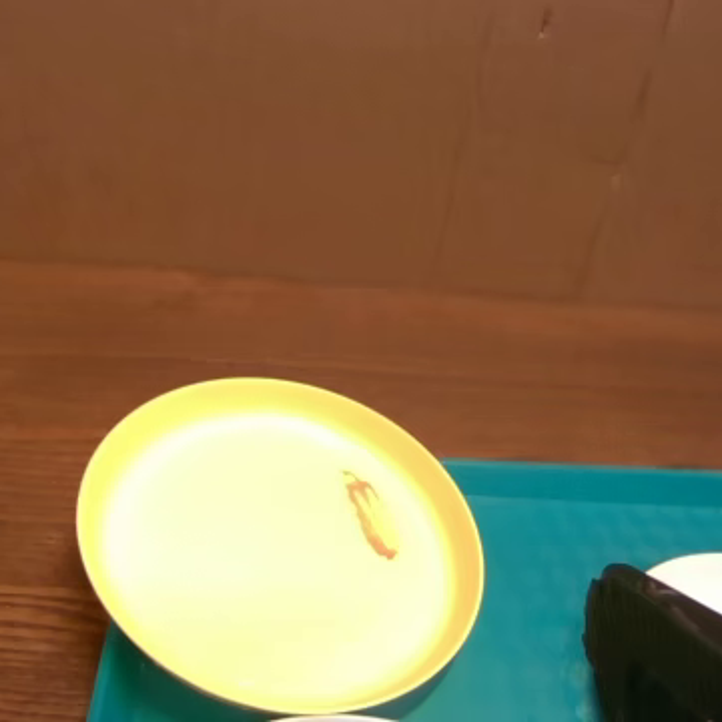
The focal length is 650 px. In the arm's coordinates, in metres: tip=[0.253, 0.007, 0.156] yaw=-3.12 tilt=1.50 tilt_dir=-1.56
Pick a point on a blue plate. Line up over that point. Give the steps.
Blue plate: pixel (572, 520)
Going straight down, the gripper lands: below the picture
Gap right in the picture ≈ 0.182 m
Gap up in the picture ≈ 0.201 m
Picture right, in the arm's axes = (cos(yaw), sin(yaw)) = (cos(-3.12), sin(-3.12)) = (-1.000, -0.022)
Picture up, in the arm's axes = (-sin(yaw), cos(yaw)) = (0.022, -1.000)
Move = gap right · picture right + gap up · picture up = 0.182 · (-1.000, -0.022) + 0.201 · (0.022, -1.000) = (-0.178, -0.205) m
Target = tip + move = (0.253, 0.007) + (-0.178, -0.205) = (0.075, -0.198) m
Distance to move = √((-0.178)² + (-0.205)²) = 0.271 m
Lined up to begin with (within 0.02 m)? 0.271 ≥ 0.02, so no
